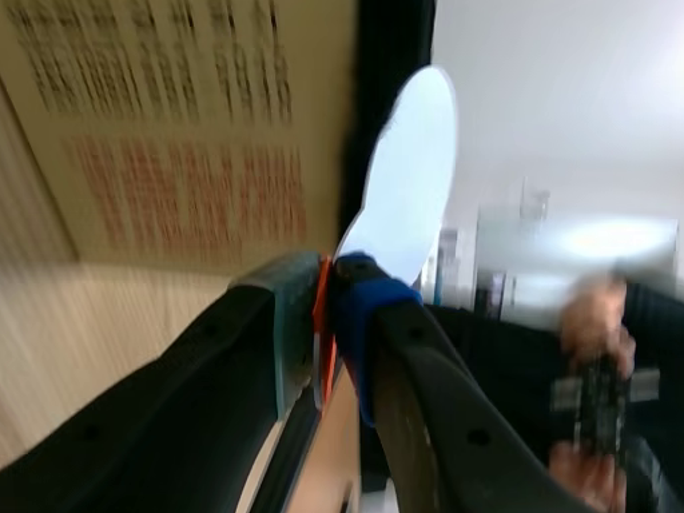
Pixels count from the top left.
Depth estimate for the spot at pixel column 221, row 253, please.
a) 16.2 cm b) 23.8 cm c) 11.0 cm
a
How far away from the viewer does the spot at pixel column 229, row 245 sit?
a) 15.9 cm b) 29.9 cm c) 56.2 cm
a
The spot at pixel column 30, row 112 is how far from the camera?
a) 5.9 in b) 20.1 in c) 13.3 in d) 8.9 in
a
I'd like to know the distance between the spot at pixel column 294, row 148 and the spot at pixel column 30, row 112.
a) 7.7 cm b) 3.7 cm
a
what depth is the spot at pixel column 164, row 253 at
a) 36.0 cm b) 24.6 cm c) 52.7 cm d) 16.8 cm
d
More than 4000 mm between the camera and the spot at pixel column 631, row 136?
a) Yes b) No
b
